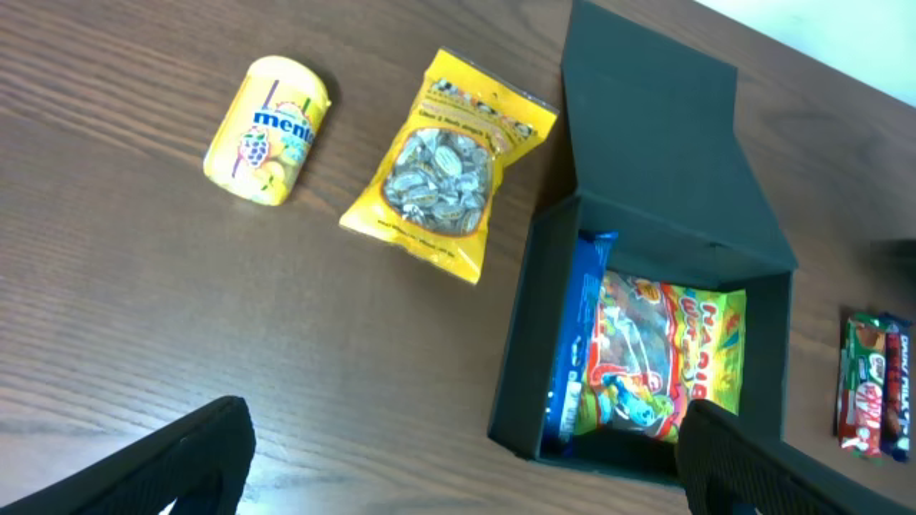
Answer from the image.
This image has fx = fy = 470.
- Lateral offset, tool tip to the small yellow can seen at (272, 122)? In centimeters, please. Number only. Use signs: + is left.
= 12.3
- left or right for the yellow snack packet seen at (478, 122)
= right
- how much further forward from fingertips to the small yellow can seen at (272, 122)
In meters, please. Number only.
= 0.237
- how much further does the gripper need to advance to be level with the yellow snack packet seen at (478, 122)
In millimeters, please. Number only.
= 300
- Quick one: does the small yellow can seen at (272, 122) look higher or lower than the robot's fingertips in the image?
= higher
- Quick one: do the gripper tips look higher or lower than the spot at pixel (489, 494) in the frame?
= higher
